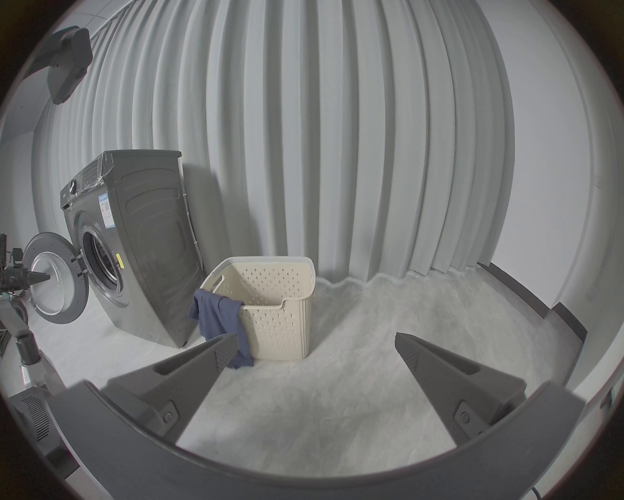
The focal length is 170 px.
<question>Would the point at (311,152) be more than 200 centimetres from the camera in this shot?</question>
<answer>no</answer>
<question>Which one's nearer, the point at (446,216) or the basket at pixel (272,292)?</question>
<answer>the basket at pixel (272,292)</answer>
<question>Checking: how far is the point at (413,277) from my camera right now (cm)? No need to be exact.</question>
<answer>114 centimetres</answer>
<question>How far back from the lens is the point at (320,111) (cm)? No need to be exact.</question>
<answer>71 centimetres</answer>
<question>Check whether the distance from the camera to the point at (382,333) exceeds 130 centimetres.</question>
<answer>no</answer>
